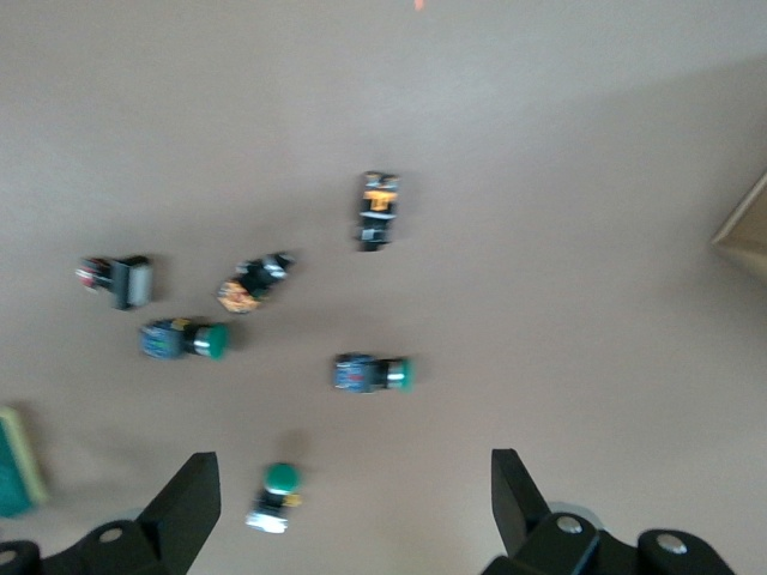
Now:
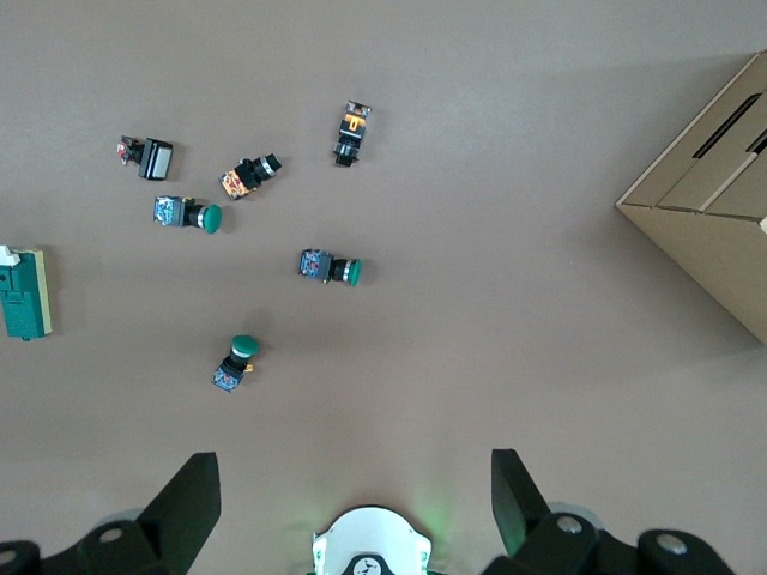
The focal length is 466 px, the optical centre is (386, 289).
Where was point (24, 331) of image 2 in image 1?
[5, 507]
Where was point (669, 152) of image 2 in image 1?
out of view
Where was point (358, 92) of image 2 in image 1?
[376, 155]
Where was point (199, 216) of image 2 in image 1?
[199, 342]
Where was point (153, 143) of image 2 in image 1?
[124, 265]
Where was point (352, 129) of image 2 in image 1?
[378, 209]
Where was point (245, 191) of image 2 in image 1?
[252, 304]
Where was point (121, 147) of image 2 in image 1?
[83, 274]
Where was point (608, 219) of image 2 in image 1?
[702, 263]
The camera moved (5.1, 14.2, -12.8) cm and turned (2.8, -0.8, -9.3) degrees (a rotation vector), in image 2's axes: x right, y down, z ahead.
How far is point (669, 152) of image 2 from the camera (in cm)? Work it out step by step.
In image 1: out of view, so can't triangulate
Estimated depth ≈ 58.6 cm
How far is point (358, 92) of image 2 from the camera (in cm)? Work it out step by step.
In image 1: (376, 155)
Lens distortion: small
Without the rotation = (376, 155) rotated by (-2.8, 0.8, 9.3) degrees = (402, 180)
Shift in y = 180 - 92 = 88 px
Pixels from centre = 180 - 289 = -109 px
Depth = (focal length × move down - pixels from centre × move ahead) / shift = (466 × 14.2 - (-109) × (-12.8)) / 88 = (6617.2 - 1395.2) / 88 = 5222 / 88 = 59.3 cm
